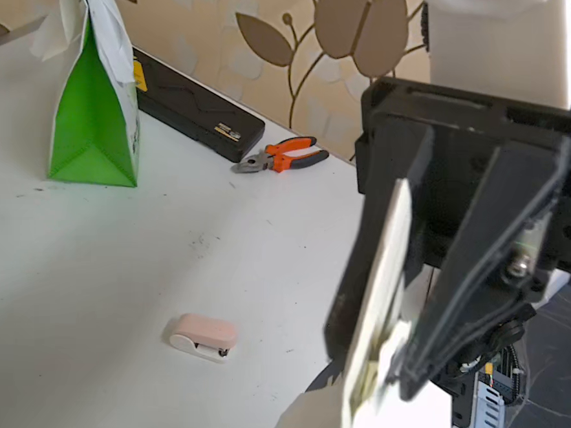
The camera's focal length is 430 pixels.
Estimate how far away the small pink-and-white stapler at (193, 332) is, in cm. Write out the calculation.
Real size ≈ 7.4 cm
Edges: (167, 324), (234, 346)
Size in pixels = √((234 − 167)² + (346 − 324)²) = 71 px
Distance = focal length × real size / size in pixels = 430 × 7.4 / 71 = 44.8 cm
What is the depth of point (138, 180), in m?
0.56
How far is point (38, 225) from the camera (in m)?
0.47
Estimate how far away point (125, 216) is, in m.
0.52
